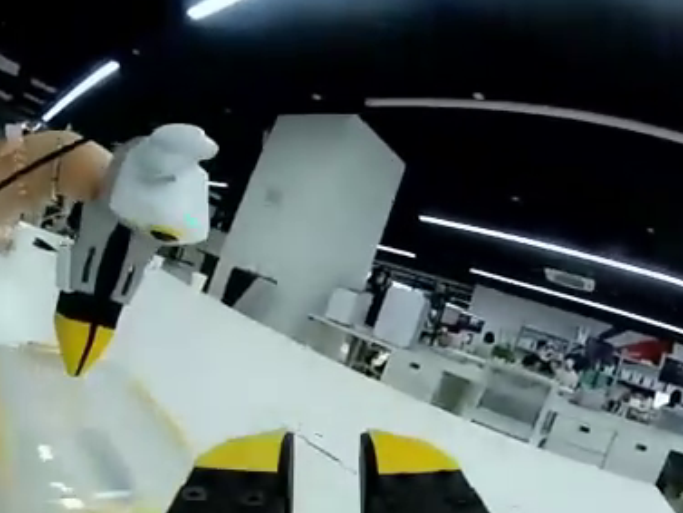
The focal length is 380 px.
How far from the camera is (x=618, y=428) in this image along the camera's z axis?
1691 mm

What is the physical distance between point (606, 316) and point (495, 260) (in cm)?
180.7

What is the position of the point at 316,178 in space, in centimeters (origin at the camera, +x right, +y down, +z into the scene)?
(-22.0, -68.8, 332.4)

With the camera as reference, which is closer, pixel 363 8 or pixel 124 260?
pixel 124 260

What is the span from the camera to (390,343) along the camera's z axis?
261.2 cm

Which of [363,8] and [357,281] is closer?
[363,8]

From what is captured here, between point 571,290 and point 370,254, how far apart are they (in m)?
2.823

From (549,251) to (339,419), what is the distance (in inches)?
171.81

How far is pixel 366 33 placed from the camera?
2.333 m

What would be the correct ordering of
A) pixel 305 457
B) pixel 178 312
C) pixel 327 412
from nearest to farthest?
pixel 305 457, pixel 327 412, pixel 178 312

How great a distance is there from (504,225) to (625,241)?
157.4 centimetres

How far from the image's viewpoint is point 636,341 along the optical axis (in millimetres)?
3909

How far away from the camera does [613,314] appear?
415.4cm

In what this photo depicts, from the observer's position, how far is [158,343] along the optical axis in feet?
2.159

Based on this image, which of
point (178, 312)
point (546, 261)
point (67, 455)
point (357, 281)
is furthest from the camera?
point (546, 261)

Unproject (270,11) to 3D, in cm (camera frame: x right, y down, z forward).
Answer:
(-49.8, -179.7, 235.1)

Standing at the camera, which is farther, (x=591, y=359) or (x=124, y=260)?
(x=591, y=359)

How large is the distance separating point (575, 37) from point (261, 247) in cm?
295.1

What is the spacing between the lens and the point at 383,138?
12.255 ft

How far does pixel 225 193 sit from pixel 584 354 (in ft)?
16.272

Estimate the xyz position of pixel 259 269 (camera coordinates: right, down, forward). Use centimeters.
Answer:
(-71.0, 11.0, 329.2)

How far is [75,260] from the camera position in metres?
0.222

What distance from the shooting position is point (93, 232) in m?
0.233
